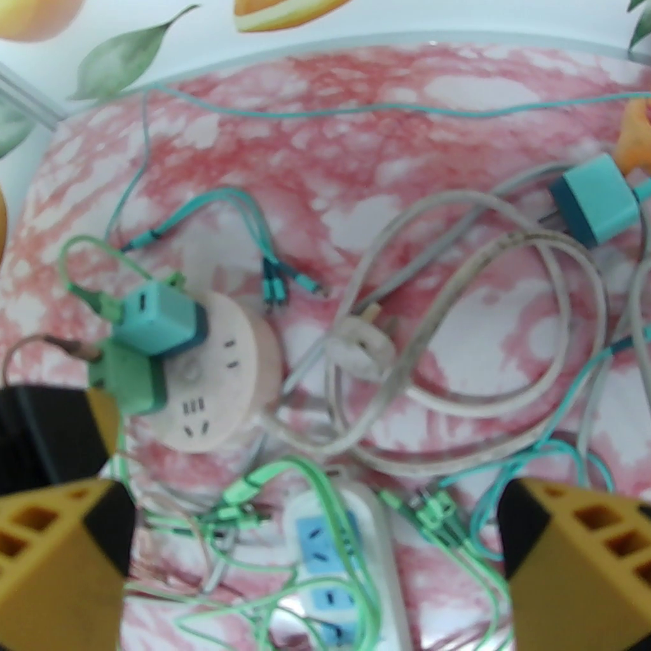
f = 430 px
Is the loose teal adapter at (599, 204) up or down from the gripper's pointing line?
Up.
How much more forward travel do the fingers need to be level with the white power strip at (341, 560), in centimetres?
Roughly 4.2 cm.
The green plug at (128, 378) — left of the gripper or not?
Yes.
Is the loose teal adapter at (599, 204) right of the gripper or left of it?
Right.
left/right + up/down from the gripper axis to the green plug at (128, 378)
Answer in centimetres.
Left by 10.9 cm, down by 5.3 cm.
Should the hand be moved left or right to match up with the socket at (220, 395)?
Left.
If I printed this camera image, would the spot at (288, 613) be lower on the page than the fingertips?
Yes.
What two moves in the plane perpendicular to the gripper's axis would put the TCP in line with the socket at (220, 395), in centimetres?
Left by 5.5 cm, down by 6.4 cm.
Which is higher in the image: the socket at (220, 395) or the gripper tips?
The socket at (220, 395).
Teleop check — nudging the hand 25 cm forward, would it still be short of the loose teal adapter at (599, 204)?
No.
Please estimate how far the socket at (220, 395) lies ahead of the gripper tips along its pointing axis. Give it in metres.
Roughly 0.126 m.
